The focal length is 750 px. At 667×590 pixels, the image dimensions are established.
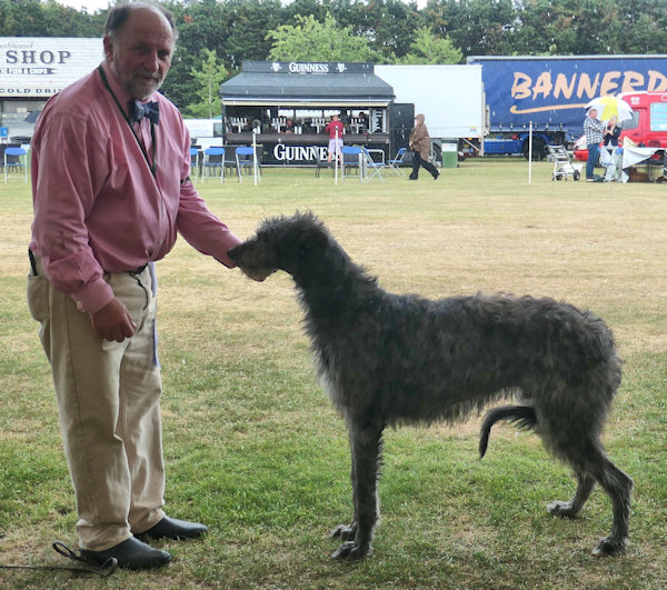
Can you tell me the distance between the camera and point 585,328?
3330mm

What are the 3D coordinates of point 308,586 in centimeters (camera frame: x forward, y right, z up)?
(321, -11, -124)

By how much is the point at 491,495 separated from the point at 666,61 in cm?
4116

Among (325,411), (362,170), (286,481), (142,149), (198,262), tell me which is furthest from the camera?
(362,170)

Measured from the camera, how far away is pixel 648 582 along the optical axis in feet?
10.5

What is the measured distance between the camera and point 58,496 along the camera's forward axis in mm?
4023

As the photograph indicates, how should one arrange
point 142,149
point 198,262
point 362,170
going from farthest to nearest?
point 362,170 → point 198,262 → point 142,149

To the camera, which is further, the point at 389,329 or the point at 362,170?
the point at 362,170

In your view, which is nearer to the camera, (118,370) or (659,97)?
(118,370)

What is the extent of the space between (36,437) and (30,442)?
77 millimetres

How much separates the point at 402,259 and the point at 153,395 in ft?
25.9

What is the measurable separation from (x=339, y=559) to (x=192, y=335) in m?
4.30

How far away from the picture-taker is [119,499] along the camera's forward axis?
10.5ft

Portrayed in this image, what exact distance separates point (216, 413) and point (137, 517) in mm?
1782

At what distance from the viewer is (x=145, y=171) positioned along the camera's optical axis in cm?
305

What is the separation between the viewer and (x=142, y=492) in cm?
356

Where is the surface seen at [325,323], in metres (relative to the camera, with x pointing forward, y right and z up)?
(3.42, -0.04, -0.13)

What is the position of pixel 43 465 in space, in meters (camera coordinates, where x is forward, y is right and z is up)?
(4.41, -1.69, -0.99)

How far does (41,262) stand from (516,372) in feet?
6.72

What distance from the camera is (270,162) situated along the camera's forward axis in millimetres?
33125

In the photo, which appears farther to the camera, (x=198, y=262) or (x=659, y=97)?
(x=659, y=97)

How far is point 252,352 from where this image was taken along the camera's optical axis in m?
6.80

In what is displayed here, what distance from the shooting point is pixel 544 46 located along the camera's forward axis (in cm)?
7294
